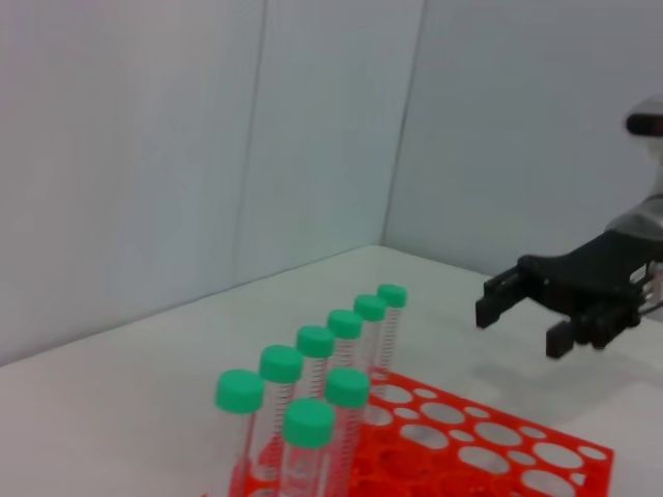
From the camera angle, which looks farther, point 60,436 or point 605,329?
point 605,329

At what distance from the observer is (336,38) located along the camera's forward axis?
30.19 inches

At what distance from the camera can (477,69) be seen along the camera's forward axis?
0.917 m

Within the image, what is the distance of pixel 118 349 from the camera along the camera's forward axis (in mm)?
547

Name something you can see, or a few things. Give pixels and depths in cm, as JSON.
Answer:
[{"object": "white wall", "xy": [207, 134], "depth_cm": 62.6}, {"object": "tubes", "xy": [311, 388], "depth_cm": 34.5}]

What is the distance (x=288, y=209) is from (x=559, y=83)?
41.4 cm

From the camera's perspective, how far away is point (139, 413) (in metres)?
0.457

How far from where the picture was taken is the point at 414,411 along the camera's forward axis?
413 mm

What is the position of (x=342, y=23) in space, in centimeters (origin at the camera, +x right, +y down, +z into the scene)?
(2.2, -27.6, 76.8)

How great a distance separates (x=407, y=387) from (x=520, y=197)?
55.6cm

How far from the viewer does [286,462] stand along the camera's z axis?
0.263 metres

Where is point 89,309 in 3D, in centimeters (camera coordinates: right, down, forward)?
(-20.8, 5.1, 56.2)

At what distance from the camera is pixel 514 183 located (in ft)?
3.015

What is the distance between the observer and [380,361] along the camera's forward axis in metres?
0.438

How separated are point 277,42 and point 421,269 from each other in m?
0.407

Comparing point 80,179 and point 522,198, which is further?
point 522,198

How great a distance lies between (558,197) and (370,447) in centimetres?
63.7

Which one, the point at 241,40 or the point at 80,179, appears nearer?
the point at 80,179
